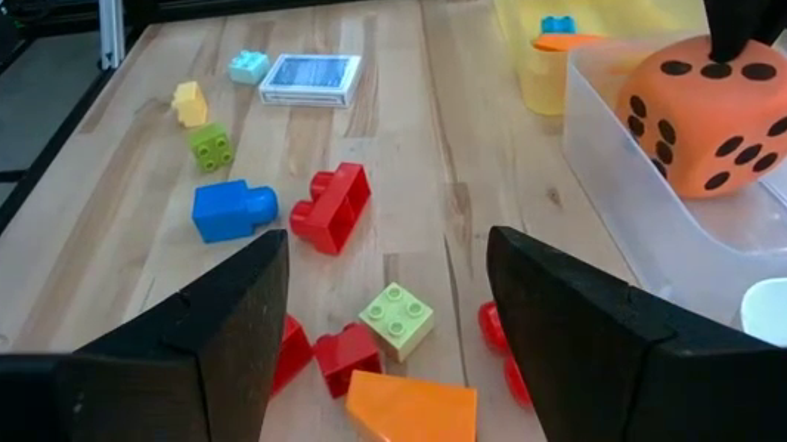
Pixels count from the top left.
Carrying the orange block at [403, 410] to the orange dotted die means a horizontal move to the right in the frame.
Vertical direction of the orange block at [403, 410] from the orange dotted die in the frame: down
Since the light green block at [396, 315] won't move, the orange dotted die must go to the left in the image to meet it.
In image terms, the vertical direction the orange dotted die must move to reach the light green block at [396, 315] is down.
